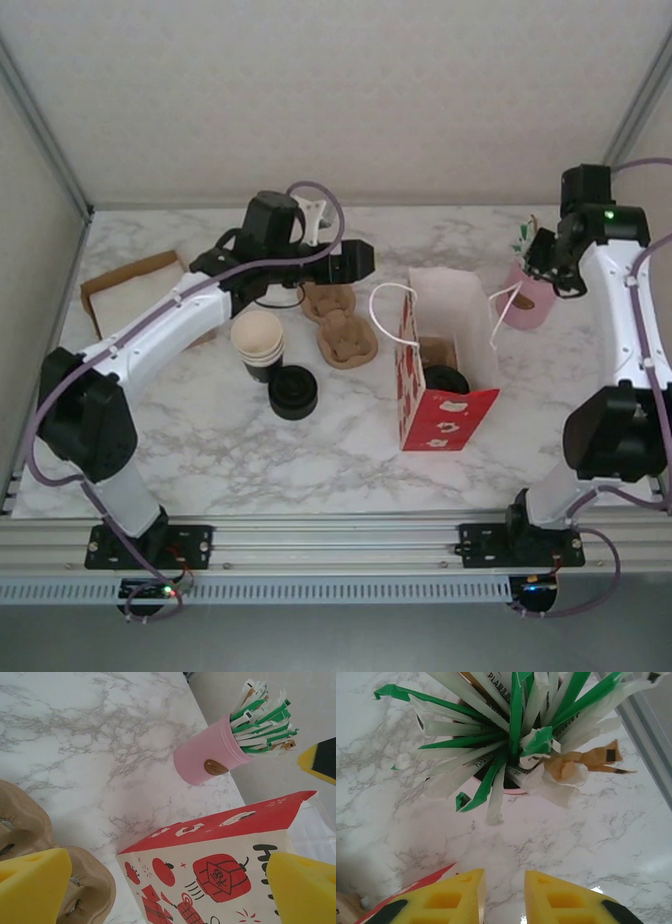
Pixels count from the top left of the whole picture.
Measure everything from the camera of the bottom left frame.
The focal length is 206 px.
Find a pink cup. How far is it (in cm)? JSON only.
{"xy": [205, 764], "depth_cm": 42.3}
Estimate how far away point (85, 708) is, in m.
0.375
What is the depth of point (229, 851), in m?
0.171
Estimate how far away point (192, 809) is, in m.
0.472
